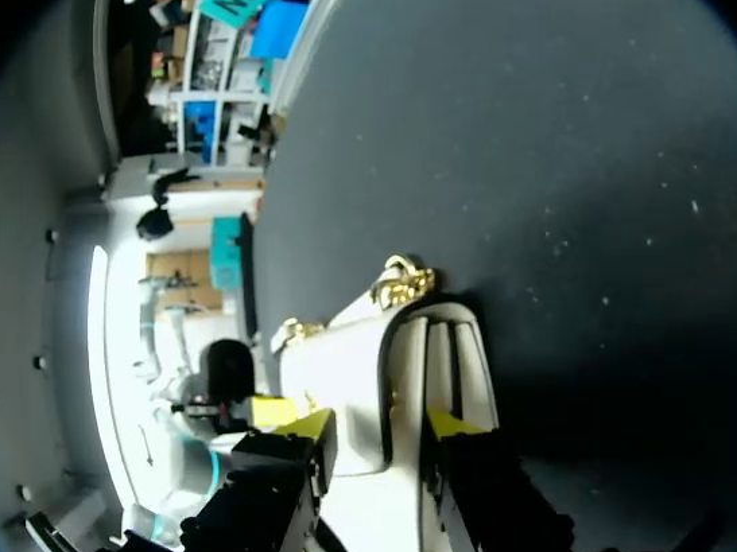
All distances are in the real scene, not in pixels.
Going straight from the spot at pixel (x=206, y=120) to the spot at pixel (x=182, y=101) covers forty-one centimetres.
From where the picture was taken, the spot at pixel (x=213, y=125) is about two hundred forty-eight centimetres away.
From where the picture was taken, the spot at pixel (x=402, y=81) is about fifteen centimetres away.
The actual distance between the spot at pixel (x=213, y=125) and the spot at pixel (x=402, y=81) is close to three hundred twenty-eight centimetres.
